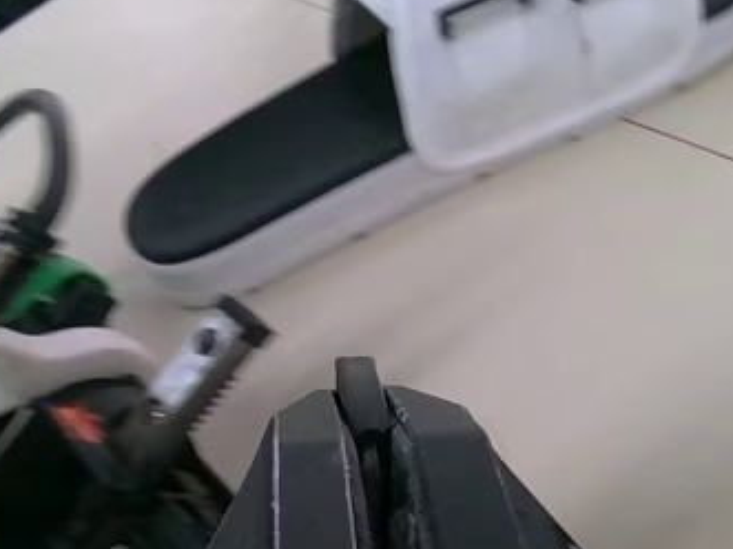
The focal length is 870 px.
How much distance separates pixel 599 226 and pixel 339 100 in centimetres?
11.5

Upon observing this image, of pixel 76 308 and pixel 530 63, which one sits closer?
pixel 76 308

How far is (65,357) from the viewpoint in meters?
0.185

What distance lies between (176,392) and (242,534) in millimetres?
114

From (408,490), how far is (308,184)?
9.72 inches

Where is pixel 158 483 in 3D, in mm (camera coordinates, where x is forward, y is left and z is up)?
(188, 47, -47)

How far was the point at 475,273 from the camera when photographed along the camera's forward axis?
29.5 cm

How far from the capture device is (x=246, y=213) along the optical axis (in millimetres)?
320

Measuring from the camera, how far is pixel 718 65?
1.084 feet

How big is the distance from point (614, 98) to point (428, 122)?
6.3cm

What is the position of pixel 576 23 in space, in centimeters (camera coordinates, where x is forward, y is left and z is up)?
(29.5, -6.7, 8.1)

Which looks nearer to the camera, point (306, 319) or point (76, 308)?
point (76, 308)

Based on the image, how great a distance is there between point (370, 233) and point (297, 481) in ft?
0.835

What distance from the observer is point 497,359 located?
26.3 centimetres

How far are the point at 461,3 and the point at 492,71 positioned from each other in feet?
0.083

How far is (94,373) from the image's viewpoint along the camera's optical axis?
0.195m

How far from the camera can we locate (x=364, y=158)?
1.038ft

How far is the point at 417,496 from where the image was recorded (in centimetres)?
7.4

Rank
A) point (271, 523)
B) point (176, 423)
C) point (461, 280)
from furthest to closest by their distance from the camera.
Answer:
1. point (461, 280)
2. point (176, 423)
3. point (271, 523)

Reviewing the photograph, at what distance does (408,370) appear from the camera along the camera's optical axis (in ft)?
0.893

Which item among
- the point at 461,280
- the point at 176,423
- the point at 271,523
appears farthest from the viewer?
the point at 461,280

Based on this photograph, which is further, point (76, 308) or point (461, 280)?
point (461, 280)

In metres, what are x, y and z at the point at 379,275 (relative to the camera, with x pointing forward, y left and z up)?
(0.310, -0.004, -0.001)
